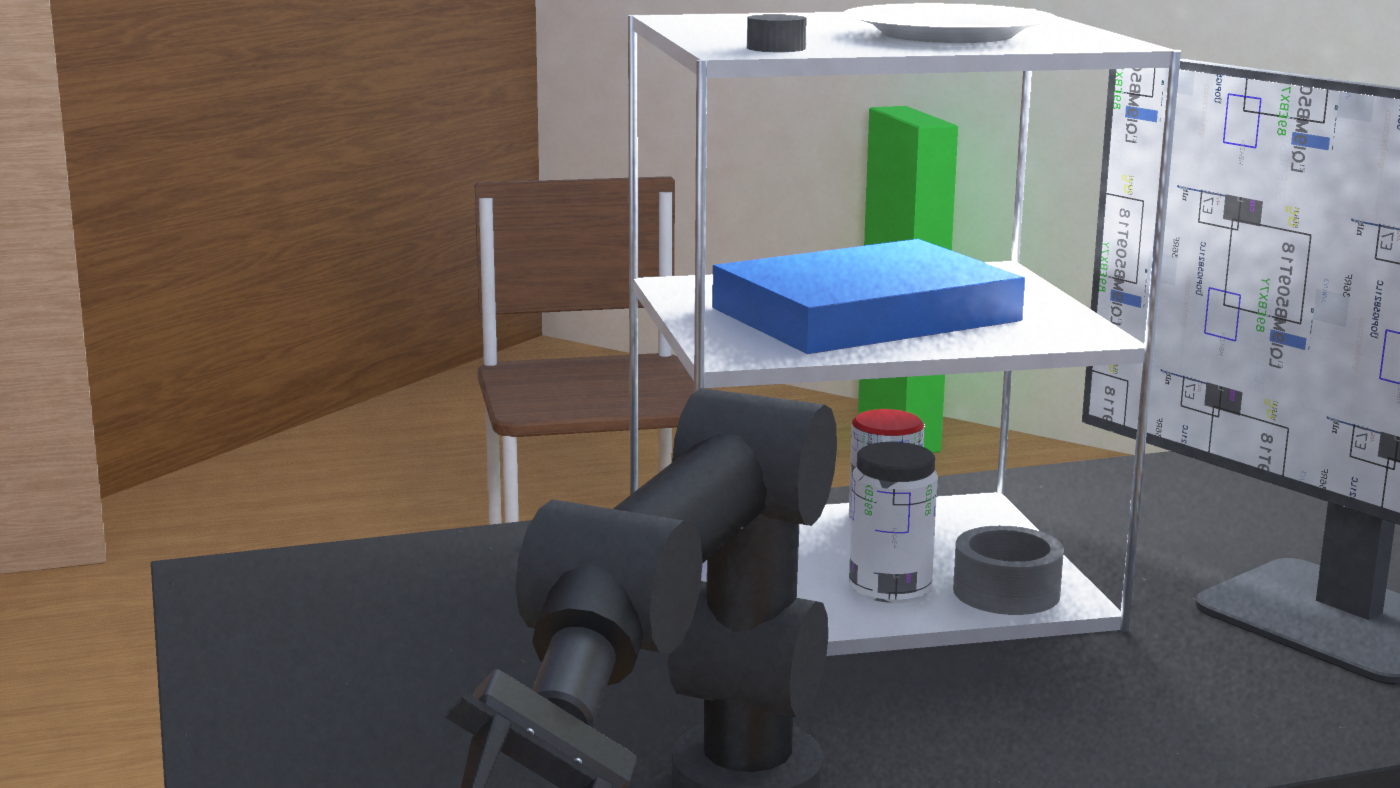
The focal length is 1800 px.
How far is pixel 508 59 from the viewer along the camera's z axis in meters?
5.326

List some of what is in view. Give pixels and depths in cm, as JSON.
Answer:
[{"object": "cap", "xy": [776, 33], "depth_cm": 146.6}, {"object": "plate", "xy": [949, 18], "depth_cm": 164.7}]

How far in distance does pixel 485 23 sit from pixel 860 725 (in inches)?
158.56

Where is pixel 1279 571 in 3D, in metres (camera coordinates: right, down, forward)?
(0.569, 0.174, 1.772)

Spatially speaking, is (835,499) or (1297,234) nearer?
(1297,234)

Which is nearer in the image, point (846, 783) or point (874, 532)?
point (846, 783)

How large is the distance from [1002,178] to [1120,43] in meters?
3.192

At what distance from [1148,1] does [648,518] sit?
3536 millimetres

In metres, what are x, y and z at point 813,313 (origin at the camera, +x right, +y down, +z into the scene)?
(0.097, -0.069, 1.544)

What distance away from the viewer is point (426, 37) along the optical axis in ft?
16.443

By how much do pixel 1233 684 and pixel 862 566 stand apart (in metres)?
0.345

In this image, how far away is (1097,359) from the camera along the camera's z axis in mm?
1575

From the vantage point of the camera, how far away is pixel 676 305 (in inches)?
67.03

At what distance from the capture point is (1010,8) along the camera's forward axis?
164.5 cm

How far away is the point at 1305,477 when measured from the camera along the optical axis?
1.678 metres

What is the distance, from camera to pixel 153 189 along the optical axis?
4.307m

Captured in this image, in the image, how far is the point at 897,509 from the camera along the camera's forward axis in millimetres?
1650

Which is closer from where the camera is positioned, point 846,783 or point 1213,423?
point 846,783
